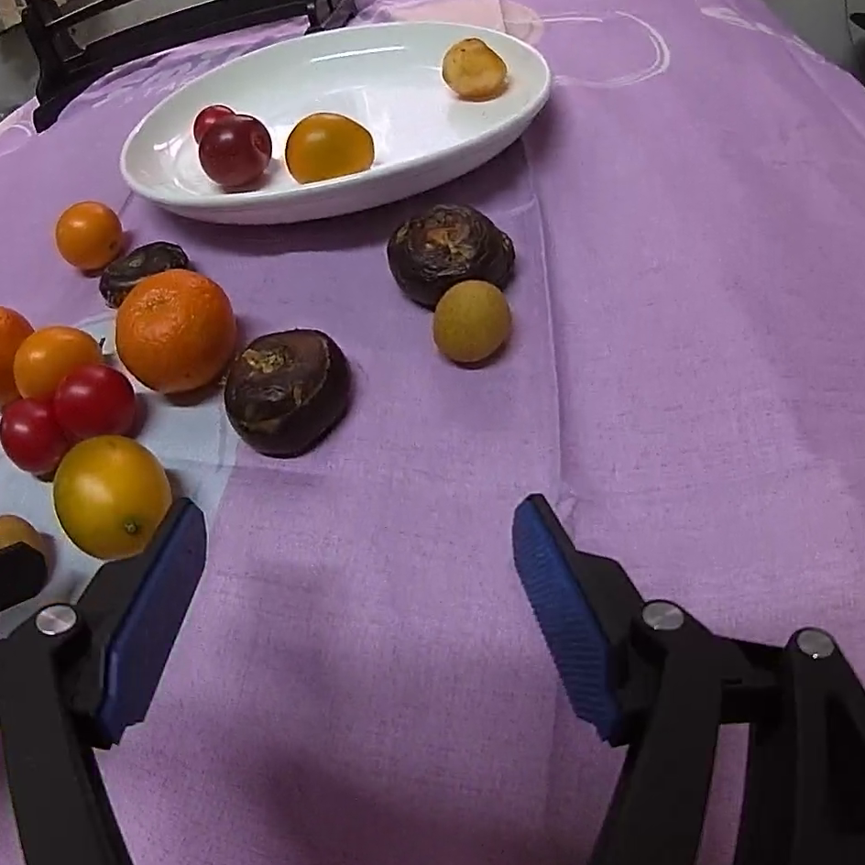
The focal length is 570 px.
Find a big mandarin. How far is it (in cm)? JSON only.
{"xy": [174, 323], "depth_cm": 18.4}
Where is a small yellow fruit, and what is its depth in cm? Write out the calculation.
Location: (474, 320)
Opposite edges: (471, 280), (471, 364)
Size in pixels = 364 − 280 = 84 px
Real size ≈ 2.7 cm
Distance from the camera = focal length × real size ÷ size in pixels = 570 × 2.7 ÷ 84 = 18.3 cm
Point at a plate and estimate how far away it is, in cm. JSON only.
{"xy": [377, 75], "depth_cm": 35.8}
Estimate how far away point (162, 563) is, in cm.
9.3
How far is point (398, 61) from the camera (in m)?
0.360
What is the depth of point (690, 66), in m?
0.290
